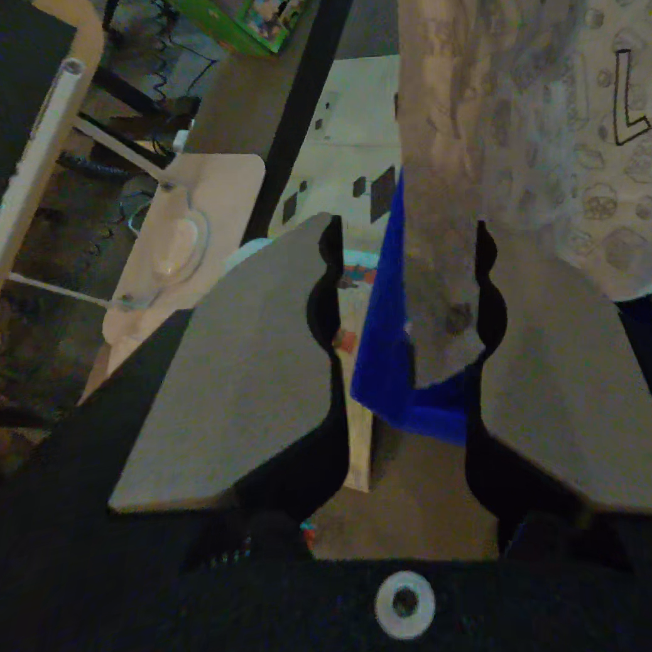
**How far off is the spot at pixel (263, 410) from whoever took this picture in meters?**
roughly 0.08 m

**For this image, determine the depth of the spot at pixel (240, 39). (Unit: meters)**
roughly 0.55 m

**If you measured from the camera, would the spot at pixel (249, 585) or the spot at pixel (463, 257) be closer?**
the spot at pixel (249, 585)

